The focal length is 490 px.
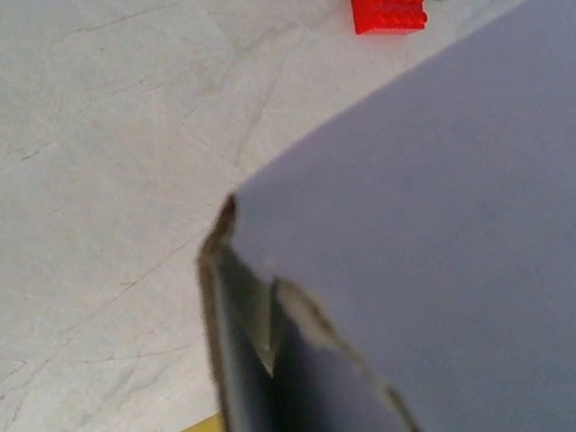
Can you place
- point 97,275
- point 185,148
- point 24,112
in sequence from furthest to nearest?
1. point 185,148
2. point 97,275
3. point 24,112

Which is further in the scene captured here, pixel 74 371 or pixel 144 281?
pixel 144 281

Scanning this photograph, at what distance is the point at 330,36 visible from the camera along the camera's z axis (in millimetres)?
349

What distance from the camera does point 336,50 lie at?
35.4 centimetres

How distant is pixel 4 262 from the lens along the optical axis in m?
0.224

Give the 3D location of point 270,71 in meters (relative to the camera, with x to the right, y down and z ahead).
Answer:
(-0.011, -0.093, 0.317)

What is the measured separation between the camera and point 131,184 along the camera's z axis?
26.1 centimetres

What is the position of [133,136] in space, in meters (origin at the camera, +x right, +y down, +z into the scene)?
(-0.081, -0.042, 0.261)

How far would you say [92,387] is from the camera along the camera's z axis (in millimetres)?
250

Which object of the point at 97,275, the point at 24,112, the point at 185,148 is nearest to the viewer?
the point at 24,112

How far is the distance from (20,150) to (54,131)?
17mm

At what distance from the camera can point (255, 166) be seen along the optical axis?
31.1 cm

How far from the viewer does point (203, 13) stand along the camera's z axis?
28.5 cm

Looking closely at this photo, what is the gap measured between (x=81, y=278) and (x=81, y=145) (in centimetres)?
6.6

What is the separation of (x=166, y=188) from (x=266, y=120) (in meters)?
0.083

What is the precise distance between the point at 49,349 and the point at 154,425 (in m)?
0.075

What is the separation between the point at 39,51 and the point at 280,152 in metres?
0.147

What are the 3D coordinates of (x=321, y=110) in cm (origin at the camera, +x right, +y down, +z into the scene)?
(2.4, -7.4, 34.5)

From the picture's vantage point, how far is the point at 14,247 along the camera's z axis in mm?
227

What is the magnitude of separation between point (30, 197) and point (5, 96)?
46 mm

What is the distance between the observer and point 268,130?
317 millimetres

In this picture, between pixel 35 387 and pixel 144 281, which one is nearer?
pixel 35 387

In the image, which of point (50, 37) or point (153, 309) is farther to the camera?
point (153, 309)
